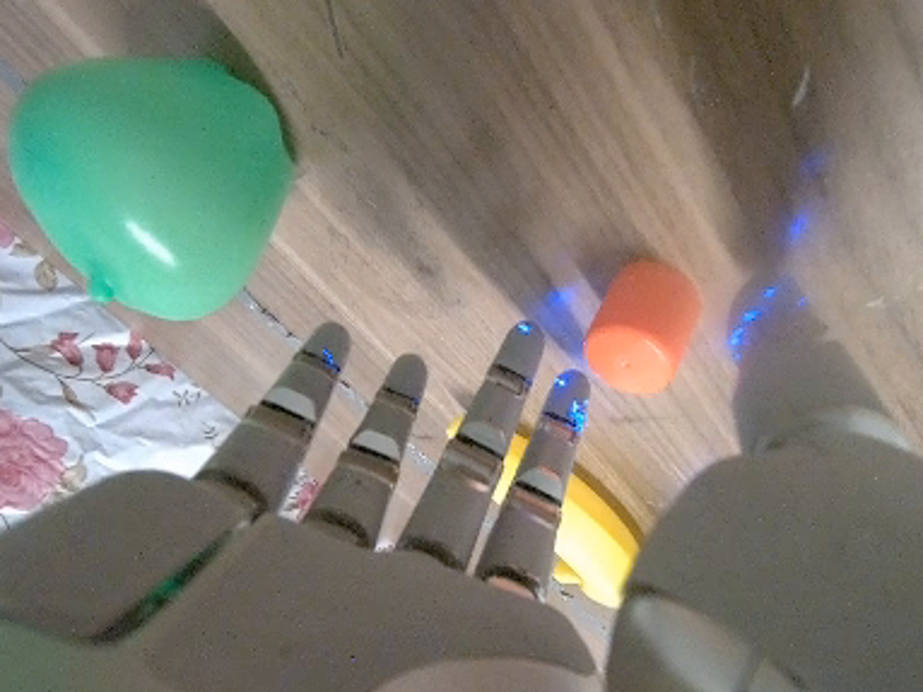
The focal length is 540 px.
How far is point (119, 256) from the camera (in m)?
0.154
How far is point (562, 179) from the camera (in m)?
0.147
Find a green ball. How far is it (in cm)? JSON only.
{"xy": [155, 179], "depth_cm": 14.8}
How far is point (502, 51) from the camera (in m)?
0.129
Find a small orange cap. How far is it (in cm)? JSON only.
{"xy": [639, 329], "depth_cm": 14.2}
